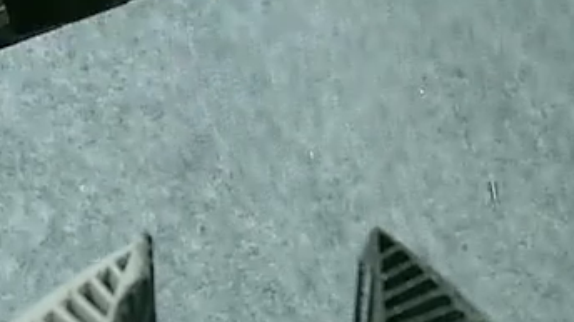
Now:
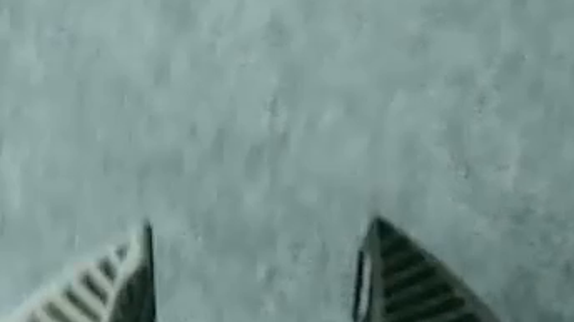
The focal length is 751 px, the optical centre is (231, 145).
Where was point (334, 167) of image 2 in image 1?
out of view
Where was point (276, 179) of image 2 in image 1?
out of view
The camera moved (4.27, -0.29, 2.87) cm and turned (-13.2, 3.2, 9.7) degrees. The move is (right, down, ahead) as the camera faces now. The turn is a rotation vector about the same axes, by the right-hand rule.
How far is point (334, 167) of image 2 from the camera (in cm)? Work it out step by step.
Same point in image 1: out of view, so can't triangulate
Depth ≈ 26.9 cm
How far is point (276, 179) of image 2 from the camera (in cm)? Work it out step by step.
Same point in image 1: out of view, so can't triangulate
Depth ≈ 26.8 cm
